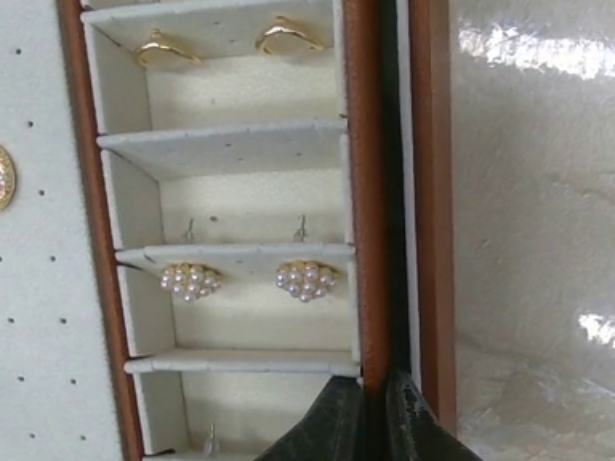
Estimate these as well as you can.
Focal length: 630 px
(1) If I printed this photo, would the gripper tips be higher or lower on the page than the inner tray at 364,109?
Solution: lower
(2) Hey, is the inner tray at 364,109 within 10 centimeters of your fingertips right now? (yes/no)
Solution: yes
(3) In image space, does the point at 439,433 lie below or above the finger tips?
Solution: below
